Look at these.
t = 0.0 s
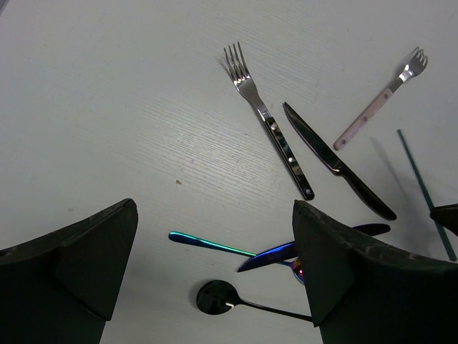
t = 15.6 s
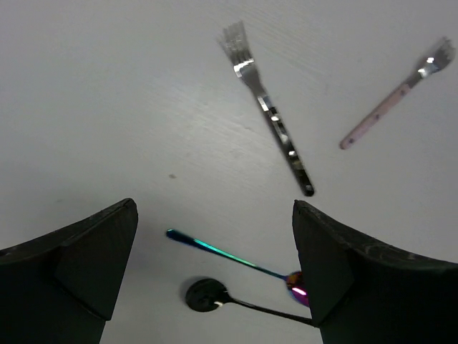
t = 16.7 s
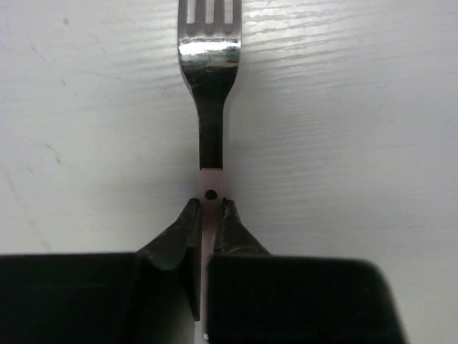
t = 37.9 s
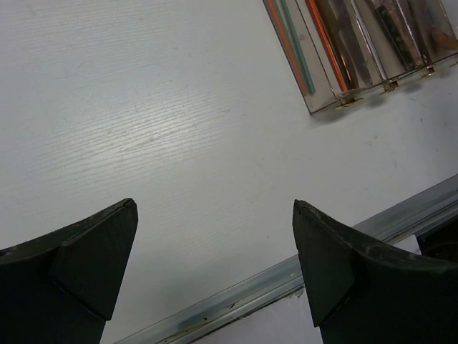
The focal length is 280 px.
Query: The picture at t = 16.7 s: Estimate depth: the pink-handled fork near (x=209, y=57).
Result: The pink-handled fork near (x=209, y=57) has a depth from the camera of 0.115 meters.
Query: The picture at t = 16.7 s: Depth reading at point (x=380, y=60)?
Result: From the look of it, point (x=380, y=60) is 0.124 meters from the camera.
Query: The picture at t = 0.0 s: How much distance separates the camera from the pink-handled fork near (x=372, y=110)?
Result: The pink-handled fork near (x=372, y=110) sits 0.382 meters from the camera.
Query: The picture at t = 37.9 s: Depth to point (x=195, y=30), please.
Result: The depth of point (x=195, y=30) is 0.365 meters.
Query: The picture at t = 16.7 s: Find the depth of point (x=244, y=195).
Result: Measured from the camera, point (x=244, y=195) is 0.149 meters away.
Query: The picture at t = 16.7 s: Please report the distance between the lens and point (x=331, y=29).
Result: Point (x=331, y=29) lies at roughly 0.121 meters from the camera.
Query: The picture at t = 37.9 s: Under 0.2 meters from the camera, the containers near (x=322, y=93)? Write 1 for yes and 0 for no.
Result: 0
